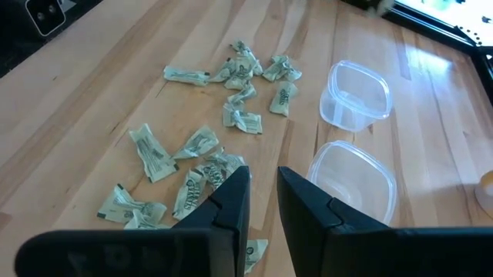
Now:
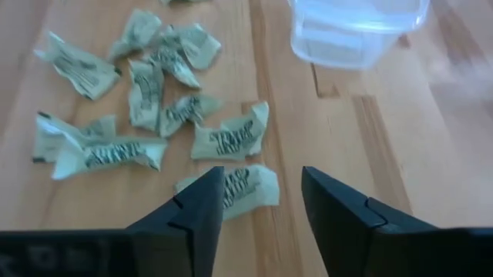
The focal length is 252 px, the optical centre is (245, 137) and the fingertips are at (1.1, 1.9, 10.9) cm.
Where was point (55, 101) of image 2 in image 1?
[127, 172]
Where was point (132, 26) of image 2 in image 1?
[198, 137]
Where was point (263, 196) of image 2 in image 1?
out of view
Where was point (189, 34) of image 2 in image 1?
[234, 163]
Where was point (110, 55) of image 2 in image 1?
[177, 156]
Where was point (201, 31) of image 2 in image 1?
[242, 163]
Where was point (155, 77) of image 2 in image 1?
[200, 184]
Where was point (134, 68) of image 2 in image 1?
[190, 175]
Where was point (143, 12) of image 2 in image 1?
[209, 129]
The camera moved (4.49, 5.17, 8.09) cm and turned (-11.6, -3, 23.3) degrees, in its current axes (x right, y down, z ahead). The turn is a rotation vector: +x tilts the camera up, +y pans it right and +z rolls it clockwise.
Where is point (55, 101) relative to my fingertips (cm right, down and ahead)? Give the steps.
In image 1: (127, 172)
Lens distortion: small
Corrected for the turn = (127, 172) rotated by (11.6, 3, -23.3) degrees = (157, 161)
Parallax in x = 157 − 55 = 102 px
Pixels from centre = 157 − 245 = -88 px
Depth = (focal length × move right − pixels from centre × move ahead) / parallax = (252 × 4.49 − (-88) × 8.09) / 102 = (1131.48 − (-711.92)) / 102 = 1843.4 / 102 = 18.1 cm
Right of the camera = (x − centre x) × depth / focal length = (55 − 245) × 18.1 / 252 = -13.6 cm
Down from the camera = (y − centre y) × depth / focal length = (101 − 137) × 18.1 / 252 = -2.6 cm
Offset = (right, down, depth) − fingertips = (-13.6, -2.6, 18.1) − (1.1, 1.9, 10.9) = (-14.7, -4.5, 7.2) cm
Is that point where the fingertips would close? no
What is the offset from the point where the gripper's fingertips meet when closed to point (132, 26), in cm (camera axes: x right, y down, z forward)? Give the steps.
In image 1: (198, 137)
Lens distortion: small
Corrected for the turn = (198, 137) rotated by (11.6, 3, -23.3) degrees = (204, 103)
Parallax in y = 103 − 26 = 77 px
Pixels from centre = 103 − 137 = -34 px
Depth = (focal length × move down − pixels from centre × move ahead) / parallax = (252 × 5.17 − (-34) × 8.09) / 77 = (1302.84 − (-275.06)) / 77 = 1577.9 / 77 = 20.5 cm
Right of the camera = (x − centre x) × depth / focal length = (132 − 245) × 20.5 / 252 = -9.2 cm
Down from the camera = (y − centre y) × depth / focal length = (26 − 137) × 20.5 / 252 = -9.0 cm
Offset = (right, down, depth) − fingertips = (-9.2, -9.0, 20.5) − (1.1, 1.9, 10.9) = (-10.3, -10.9, 9.6) cm
Is that point where the fingertips would close? no
